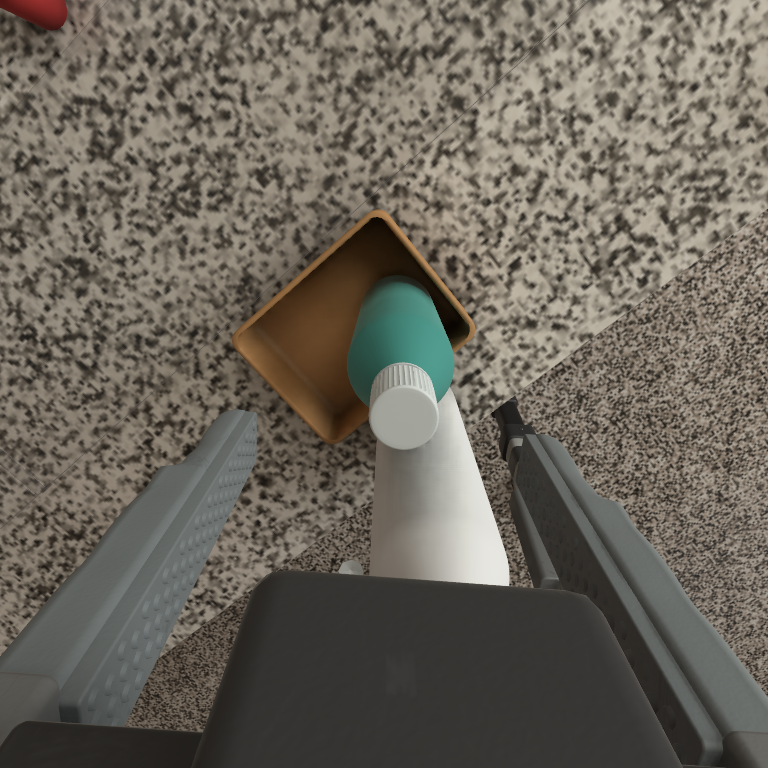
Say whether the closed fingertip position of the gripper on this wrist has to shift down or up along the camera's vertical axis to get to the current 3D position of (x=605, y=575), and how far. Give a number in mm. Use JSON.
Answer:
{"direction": "down", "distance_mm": 17}

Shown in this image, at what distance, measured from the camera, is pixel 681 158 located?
1.272 ft

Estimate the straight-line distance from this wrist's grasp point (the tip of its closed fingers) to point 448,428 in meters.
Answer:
0.172

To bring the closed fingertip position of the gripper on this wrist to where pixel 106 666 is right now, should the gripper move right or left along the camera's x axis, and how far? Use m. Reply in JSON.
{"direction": "left", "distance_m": 0.041}

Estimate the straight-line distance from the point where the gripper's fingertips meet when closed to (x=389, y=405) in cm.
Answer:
4.5

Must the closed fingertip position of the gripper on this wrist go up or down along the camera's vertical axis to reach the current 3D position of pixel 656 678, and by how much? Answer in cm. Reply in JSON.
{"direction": "down", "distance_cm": 2.6}

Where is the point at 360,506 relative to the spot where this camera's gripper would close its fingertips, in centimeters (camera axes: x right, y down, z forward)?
(-2.2, 9.0, 31.5)

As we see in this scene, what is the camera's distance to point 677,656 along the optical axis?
0.277ft

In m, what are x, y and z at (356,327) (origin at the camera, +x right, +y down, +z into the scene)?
(-0.016, -0.032, 0.306)

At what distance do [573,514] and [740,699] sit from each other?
4.9 cm

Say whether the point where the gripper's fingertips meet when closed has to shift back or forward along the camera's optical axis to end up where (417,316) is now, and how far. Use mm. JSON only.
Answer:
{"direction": "forward", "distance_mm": 104}

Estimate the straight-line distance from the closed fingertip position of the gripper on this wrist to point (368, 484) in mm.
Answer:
316

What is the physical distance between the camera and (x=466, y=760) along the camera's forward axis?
33 millimetres

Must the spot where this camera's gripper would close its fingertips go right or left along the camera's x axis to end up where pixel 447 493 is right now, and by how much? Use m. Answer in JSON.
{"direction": "right", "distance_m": 0.028}

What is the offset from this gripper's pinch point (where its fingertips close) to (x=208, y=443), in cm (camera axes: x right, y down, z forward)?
(-4.7, -0.4, -2.7)

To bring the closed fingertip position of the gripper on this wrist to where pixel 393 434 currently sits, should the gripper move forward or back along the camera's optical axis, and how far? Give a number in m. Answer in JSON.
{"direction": "forward", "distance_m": 0.048}

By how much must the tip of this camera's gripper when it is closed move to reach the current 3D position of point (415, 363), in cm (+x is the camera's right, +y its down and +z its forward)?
(1.3, -2.9, 7.5)

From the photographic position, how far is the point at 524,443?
0.164 m

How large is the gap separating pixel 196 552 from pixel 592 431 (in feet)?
4.290

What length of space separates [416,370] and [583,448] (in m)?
1.193
